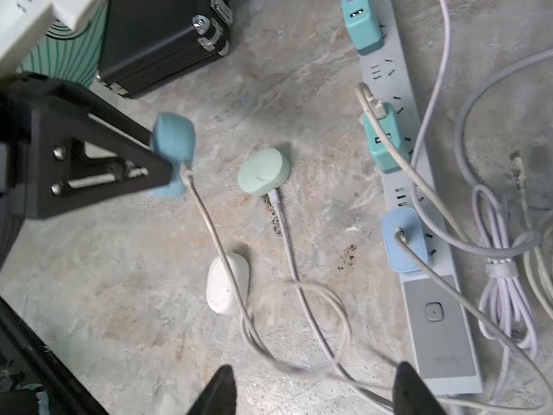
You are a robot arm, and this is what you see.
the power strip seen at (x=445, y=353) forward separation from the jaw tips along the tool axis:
11 cm
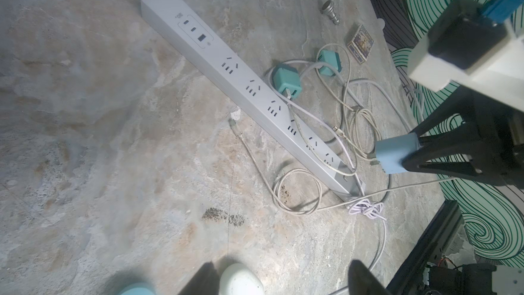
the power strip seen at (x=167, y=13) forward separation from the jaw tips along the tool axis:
25 cm
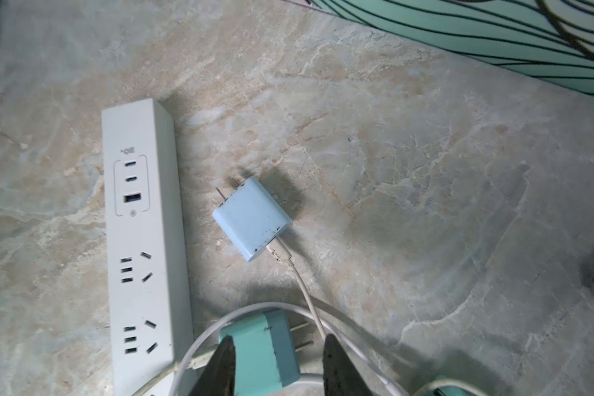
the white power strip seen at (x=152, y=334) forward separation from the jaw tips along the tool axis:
5 cm
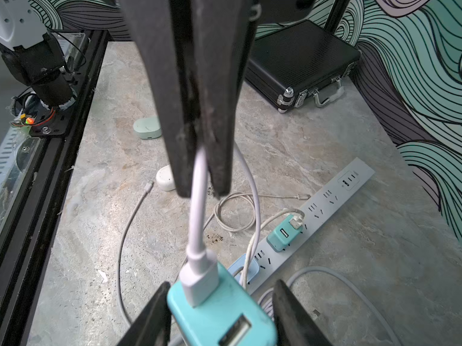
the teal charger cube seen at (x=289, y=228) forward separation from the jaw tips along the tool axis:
16 cm
